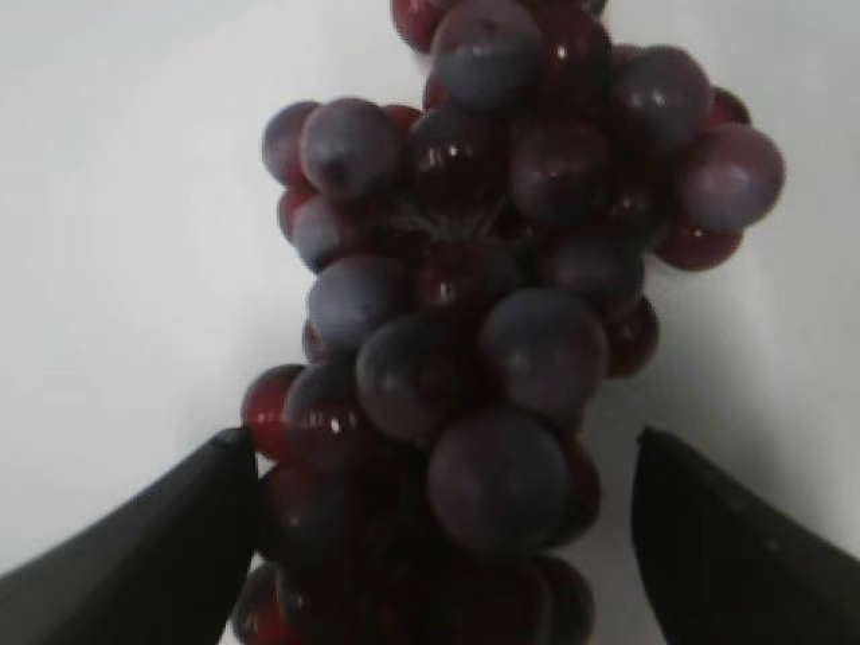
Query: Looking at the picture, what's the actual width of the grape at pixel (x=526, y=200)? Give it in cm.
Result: 1.6
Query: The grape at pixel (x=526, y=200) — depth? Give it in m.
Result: 0.105
